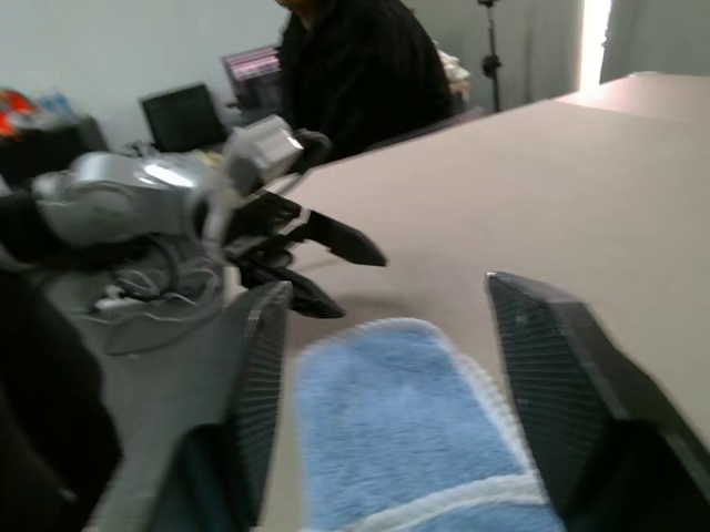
The person at (355, 65): less than 20 inches from camera? Write 1 for yes and 0 for no.
0
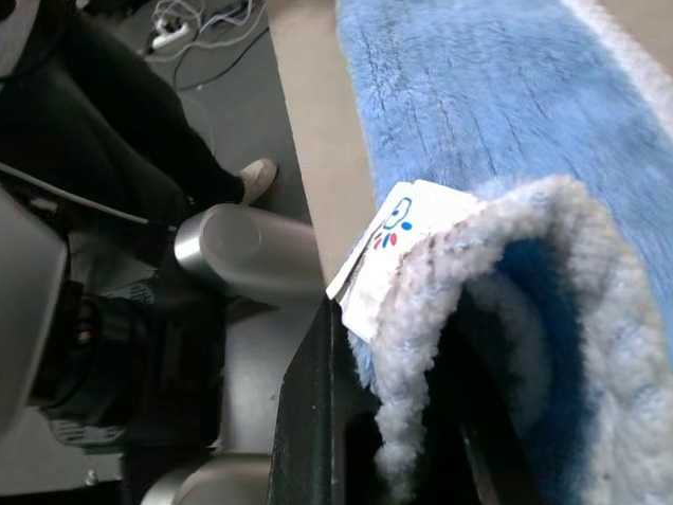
The small white tag at (389, 247): less than 1.3 inches from camera? Write 1 for yes and 0 for no.
0
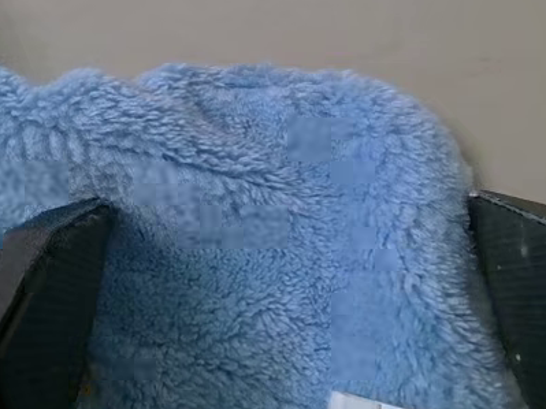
The towel at (216, 266): less than 10 inches from camera? Write 1 for yes and 0 for no.
1
